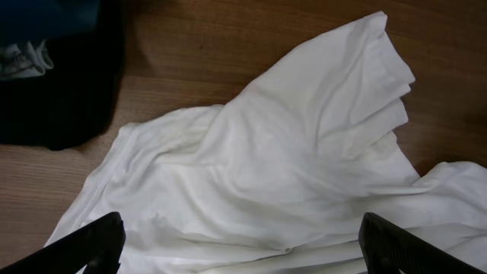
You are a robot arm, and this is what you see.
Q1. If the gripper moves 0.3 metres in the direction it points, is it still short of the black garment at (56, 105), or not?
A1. no

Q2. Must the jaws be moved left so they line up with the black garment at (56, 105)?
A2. yes

